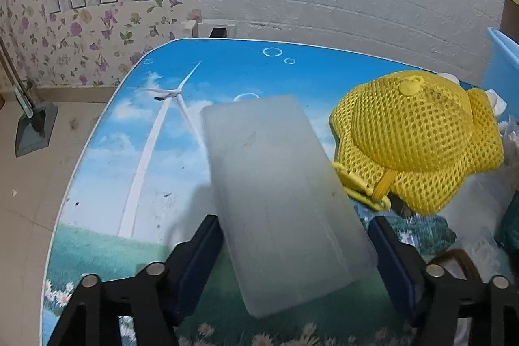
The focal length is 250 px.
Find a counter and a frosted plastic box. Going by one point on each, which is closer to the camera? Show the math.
Counter: pixel (129, 165), depth ≈ 13.7 cm
Frosted plastic box: pixel (280, 198), depth ≈ 10.9 cm
Comparison: 10.9 < 13.7
Closer to the camera: frosted plastic box
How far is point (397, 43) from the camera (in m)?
0.66
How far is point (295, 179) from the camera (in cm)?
11.5
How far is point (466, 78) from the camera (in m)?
0.73
